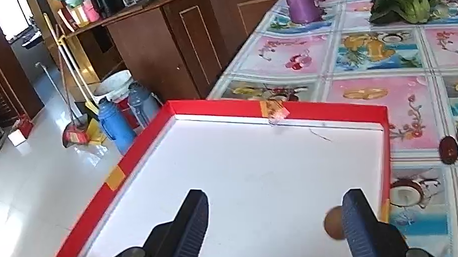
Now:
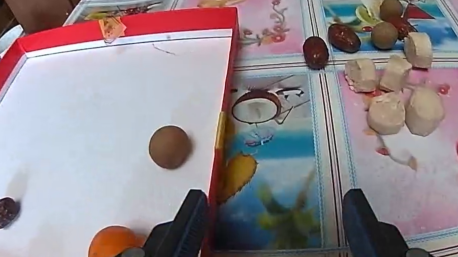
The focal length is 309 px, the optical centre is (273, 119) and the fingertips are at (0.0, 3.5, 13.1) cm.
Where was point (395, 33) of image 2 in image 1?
out of view
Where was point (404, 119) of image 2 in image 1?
out of view
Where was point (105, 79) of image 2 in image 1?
[267, 154]
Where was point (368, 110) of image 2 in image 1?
out of view
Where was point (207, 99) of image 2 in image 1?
[365, 184]
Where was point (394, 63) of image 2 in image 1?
out of view
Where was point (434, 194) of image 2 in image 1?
out of view
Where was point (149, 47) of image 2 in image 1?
[306, 131]
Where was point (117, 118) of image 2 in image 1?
[285, 192]
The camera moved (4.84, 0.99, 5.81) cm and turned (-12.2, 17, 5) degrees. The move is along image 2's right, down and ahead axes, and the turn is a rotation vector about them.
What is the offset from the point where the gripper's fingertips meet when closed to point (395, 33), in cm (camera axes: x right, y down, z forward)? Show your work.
Match in image 1: out of view, so can't triangulate
Depth: about 21.9 cm
Right of the camera: about 9.4 cm
Down from the camera: about -6.6 cm
From the fingertips = (right, down, depth) - fingertips = (9.4, -6.6, 21.9) - (0.0, 3.5, 13.1) = (9.4, -10.1, 8.8) cm
Between the fingers? no
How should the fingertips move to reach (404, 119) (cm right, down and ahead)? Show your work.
Match in image 1: out of view, so can't triangulate
Depth: about 17.9 cm
Right of the camera: about 8.1 cm
Down from the camera: about 0.0 cm
From the fingertips = (right, down, depth) - fingertips = (8.1, 0.0, 17.9) - (0.0, 3.5, 13.1) = (8.1, -3.5, 4.8) cm
Between the fingers? no
